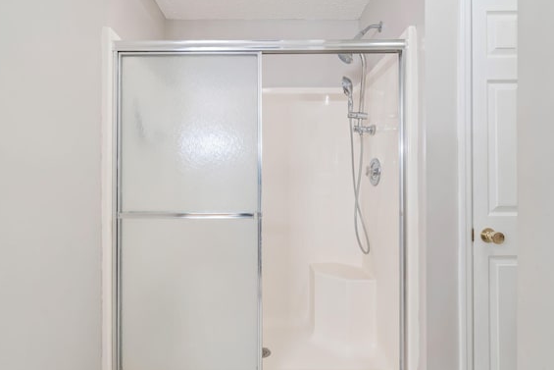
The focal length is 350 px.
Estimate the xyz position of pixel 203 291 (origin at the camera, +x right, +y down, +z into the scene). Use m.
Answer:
(-0.38, 0.55, 1.78)

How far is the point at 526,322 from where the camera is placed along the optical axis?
28.6 inches

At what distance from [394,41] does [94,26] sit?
4.69ft

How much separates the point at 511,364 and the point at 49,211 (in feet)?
6.71

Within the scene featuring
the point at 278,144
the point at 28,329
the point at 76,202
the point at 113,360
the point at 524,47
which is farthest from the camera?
the point at 278,144

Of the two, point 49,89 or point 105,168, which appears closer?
point 49,89

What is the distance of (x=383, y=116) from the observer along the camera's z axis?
2107mm

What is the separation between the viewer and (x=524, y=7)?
72 cm

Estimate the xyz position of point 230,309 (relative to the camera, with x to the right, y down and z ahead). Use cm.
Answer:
(-24, 64, 178)

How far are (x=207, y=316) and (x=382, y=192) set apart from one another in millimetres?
1265

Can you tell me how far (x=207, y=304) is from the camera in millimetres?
1780

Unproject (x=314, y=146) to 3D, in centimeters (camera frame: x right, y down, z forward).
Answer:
(31, -32, 290)

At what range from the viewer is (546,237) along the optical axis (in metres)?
0.66

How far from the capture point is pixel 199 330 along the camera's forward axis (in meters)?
1.77

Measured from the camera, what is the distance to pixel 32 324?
117cm

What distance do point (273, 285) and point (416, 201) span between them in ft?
5.27

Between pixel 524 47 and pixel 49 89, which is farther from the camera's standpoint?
pixel 49 89

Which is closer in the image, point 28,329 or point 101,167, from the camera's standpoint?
point 28,329

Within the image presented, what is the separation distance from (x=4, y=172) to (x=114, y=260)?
2.68 ft

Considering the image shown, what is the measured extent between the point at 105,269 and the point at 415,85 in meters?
1.76

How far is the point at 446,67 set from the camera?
158cm

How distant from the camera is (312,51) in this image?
1773 mm

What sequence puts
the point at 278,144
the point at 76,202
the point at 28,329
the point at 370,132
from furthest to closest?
1. the point at 278,144
2. the point at 370,132
3. the point at 76,202
4. the point at 28,329
